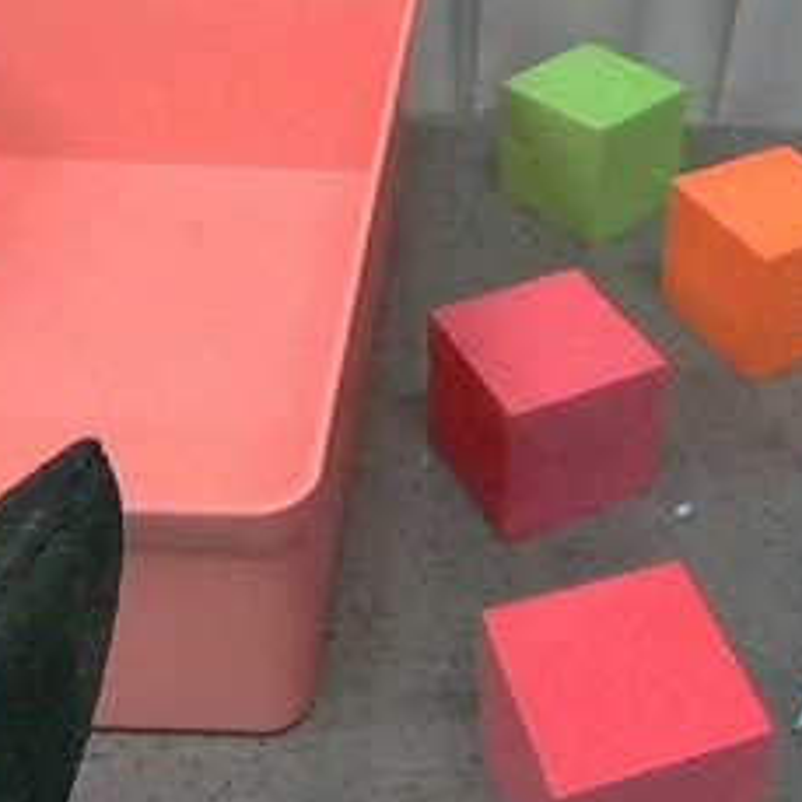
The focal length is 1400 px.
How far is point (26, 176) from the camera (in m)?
0.656
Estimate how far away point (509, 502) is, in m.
0.468
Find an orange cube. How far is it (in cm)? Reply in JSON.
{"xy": [772, 246], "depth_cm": 53.7}
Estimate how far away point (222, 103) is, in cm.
65.5
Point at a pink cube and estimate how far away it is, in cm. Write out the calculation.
Location: (548, 386)
Edge pixels: (505, 287), (590, 510)
Span in pixels = √((590 − 505)² + (510 − 287)²) = 239 px
Real span ≈ 8.3 cm
Distance from the camera = focal length × real span / span in pixels = 1400 × 8.3 / 239 = 48.6 cm
